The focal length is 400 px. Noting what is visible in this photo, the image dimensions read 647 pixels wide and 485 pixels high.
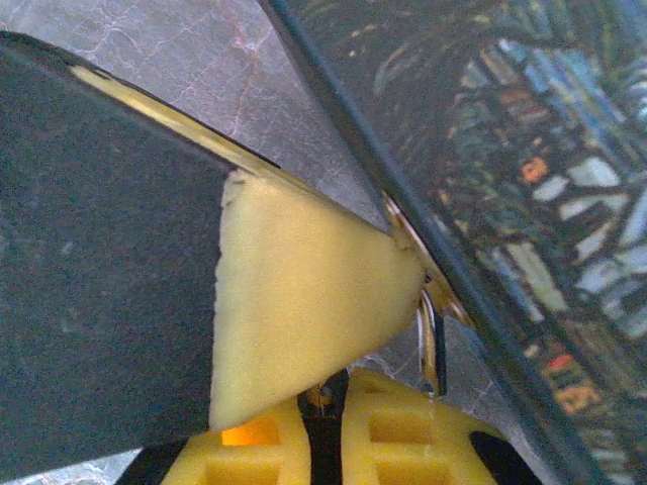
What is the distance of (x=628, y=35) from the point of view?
0.044 m

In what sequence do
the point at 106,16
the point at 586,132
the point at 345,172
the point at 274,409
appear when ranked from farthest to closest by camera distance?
1. the point at 106,16
2. the point at 345,172
3. the point at 274,409
4. the point at 586,132

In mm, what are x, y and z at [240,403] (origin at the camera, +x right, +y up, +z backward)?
(-12, -22, -53)

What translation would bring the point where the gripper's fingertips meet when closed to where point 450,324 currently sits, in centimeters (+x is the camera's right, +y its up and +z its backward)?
(3.6, 1.0, -2.3)

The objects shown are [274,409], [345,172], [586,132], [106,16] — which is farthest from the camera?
[106,16]

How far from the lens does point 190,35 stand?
0.484 feet

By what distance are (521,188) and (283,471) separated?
50 mm

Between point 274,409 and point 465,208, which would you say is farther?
point 274,409

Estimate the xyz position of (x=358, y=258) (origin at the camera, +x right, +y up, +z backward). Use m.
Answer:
(0.005, -0.003, -0.059)

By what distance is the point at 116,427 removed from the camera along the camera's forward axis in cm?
5.1

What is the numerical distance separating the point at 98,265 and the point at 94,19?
15.9cm

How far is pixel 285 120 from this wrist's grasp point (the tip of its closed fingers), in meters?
0.088

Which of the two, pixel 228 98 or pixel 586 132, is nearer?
pixel 586 132

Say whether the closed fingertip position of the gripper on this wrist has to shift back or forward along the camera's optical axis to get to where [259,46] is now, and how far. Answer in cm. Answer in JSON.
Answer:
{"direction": "forward", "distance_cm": 4.8}

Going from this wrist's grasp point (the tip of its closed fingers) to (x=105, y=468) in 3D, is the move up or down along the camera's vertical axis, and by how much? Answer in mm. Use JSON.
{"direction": "down", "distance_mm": 43}

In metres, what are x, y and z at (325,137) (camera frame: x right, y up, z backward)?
(-0.001, 0.034, -0.132)

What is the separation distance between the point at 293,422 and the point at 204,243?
0.039 m

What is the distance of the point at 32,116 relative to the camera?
0.043 metres

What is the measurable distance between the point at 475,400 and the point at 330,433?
6.2 cm

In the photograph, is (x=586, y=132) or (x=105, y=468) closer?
(x=586, y=132)

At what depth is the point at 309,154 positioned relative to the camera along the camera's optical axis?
132 millimetres

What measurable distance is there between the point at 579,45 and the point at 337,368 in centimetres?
5.3

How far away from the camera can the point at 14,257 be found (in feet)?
0.148

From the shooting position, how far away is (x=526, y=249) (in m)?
0.045

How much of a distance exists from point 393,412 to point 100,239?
5.6cm

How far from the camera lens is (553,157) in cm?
4.5

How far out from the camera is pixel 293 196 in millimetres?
50
